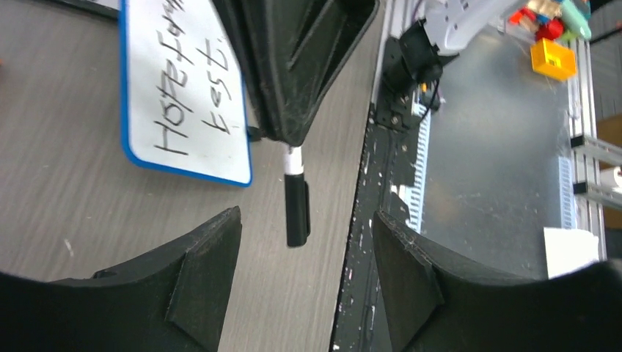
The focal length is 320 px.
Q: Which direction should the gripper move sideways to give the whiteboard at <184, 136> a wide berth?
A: Right
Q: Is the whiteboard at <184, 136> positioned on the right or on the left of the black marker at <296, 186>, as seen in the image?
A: Left
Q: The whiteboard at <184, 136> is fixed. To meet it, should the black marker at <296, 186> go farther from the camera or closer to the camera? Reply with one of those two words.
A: Farther
